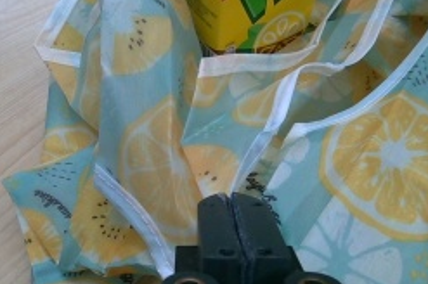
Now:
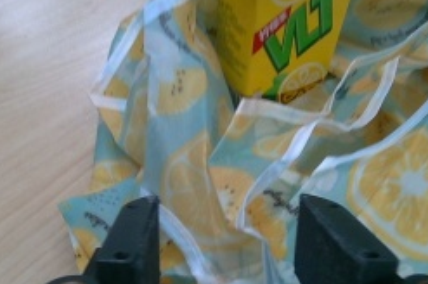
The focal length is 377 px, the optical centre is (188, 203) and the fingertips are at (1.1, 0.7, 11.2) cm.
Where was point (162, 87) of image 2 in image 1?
[117, 39]
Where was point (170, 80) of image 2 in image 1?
[128, 31]
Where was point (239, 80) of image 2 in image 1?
[210, 32]
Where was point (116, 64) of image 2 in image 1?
[68, 8]
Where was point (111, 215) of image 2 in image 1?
[66, 193]
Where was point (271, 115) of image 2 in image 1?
[243, 68]
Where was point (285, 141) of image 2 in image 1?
[267, 98]
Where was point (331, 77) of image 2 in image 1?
[313, 27]
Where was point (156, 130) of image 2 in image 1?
[112, 94]
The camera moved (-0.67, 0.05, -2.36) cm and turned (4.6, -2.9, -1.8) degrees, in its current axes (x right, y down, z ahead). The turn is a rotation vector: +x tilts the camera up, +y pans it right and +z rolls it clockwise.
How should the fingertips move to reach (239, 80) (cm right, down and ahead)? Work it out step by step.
Same point in image 1: (210, 32)
Lens distortion: small, but the parallax is too slight for a reliable depth
Depth ≈ 23.0 cm
Right of the camera = (x - centre x) × depth / focal length = (239 - 188) × 23.0 / 377 = 3.1 cm
Down from the camera = (y - centre y) × depth / focal length = (80 - 203) × 23.0 / 377 = -7.5 cm
From the fingertips = (right, down, depth) - fingertips = (3.1, -7.5, 23.0) - (1.1, 0.7, 11.2) = (2.0, -8.2, 11.8) cm
Between the fingers? no
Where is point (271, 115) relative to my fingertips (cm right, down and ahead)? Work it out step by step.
Same point in image 1: (243, 68)
Lens distortion: small
Without the rotation = (243, 68) rotated by (-4.6, 2.9, 1.8) degrees = (265, 102)
Disparity in y = 102 - 115 = -13 px
Pixels from centre = 102 - 203 = -101 px
Depth = (focal length × move down - pixels from centre × move ahead) / disparity = (377 × 0.05 - (-101) × (-2.36)) / (-13) = (18.85 - 238.36) / (-13) = -219.51 / (-13) = 16.9 cm
Right of the camera = (x - centre x) × depth / focal length = (271 - 188) × 16.9 / 377 = 3.7 cm
Down from the camera = (y - centre y) × depth / focal length = (115 - 203) × 16.9 / 377 = -3.9 cm
From the fingertips = (right, down, depth) - fingertips = (3.7, -3.9, 16.9) - (1.1, 0.7, 11.2) = (2.6, -4.6, 5.7) cm
Between the fingers? no
